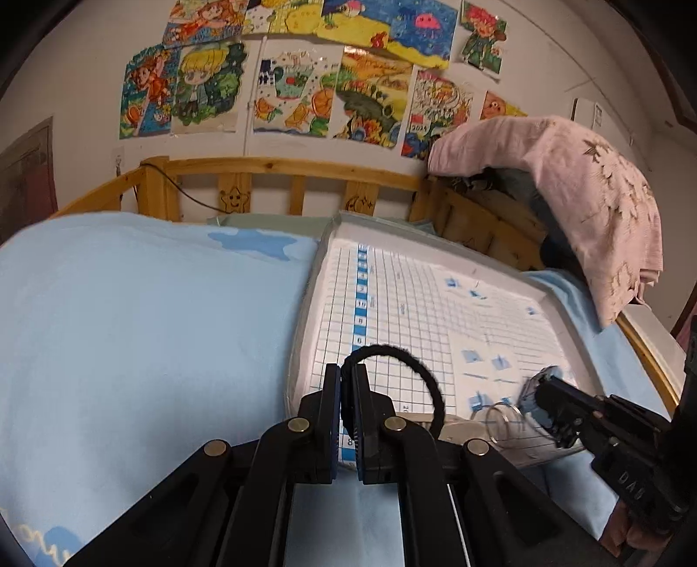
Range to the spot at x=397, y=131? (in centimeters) About 82 centimeters from the camera.
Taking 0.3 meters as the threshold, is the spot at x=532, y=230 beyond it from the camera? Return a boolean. True
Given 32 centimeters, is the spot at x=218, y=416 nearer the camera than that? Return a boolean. True
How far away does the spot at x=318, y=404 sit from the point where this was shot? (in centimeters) The camera is 9 centimeters from the spot at x=318, y=404.
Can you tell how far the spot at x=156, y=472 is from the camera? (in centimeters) Around 10 centimeters.
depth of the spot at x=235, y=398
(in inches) About 6 inches.
